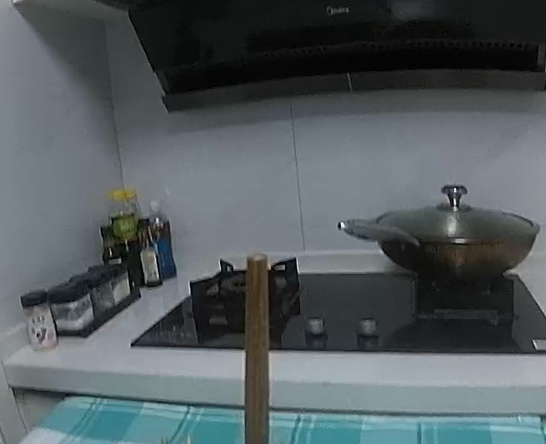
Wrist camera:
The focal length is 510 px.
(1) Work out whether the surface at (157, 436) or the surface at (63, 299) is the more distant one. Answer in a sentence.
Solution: The surface at (63, 299) is further.
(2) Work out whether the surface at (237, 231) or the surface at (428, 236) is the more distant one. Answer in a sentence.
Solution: The surface at (237, 231) is further.
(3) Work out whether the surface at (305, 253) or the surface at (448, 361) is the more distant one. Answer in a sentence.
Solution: The surface at (305, 253) is further.
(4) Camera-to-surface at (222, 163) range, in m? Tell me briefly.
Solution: About 1.287 m.
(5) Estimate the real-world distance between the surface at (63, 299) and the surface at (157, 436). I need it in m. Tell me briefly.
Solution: 0.392 m
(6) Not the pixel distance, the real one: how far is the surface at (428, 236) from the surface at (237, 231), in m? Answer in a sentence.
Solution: The distance is about 0.615 m.
